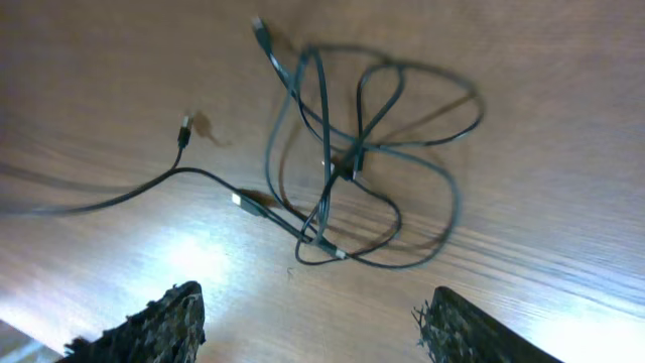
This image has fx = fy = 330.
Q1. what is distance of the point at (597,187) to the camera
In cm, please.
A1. 23.9

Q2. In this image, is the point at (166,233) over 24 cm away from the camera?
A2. Yes

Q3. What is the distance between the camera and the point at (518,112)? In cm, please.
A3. 25.0

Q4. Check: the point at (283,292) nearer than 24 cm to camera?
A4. No

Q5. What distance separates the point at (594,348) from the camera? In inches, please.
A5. 10.2

